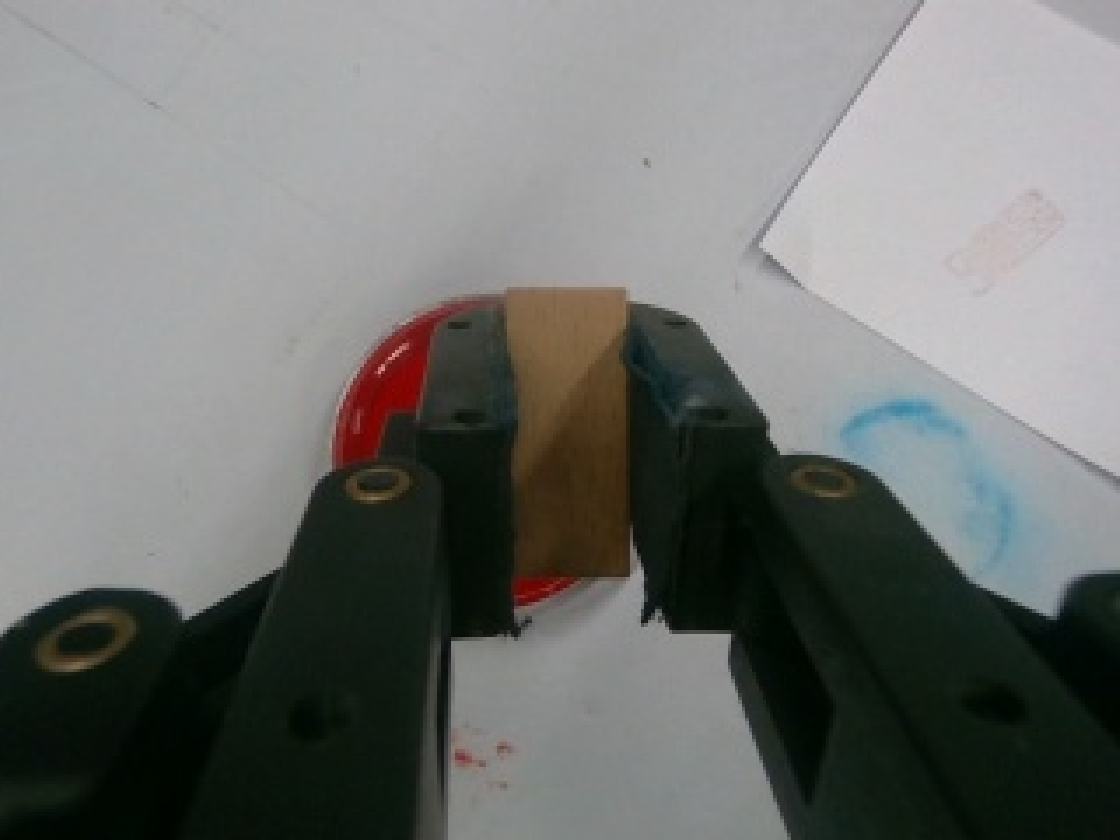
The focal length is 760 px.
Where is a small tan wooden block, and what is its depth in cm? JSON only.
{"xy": [565, 323], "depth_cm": 9.9}
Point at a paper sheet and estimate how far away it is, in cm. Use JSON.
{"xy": [1023, 211], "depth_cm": 19.8}
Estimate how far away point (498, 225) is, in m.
0.209
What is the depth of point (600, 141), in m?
0.211
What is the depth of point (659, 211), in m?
0.206
